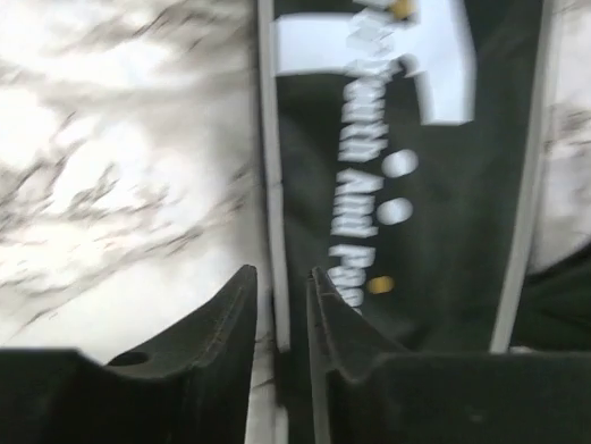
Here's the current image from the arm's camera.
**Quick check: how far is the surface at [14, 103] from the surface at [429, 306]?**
25.1 cm.

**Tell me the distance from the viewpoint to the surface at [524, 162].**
24.9 cm.

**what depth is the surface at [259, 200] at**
27.2 cm.

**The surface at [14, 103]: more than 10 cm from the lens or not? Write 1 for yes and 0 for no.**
1

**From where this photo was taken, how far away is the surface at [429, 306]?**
24.6 cm.

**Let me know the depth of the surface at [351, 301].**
23.9 cm.

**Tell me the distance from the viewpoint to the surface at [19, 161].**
23.5 cm.

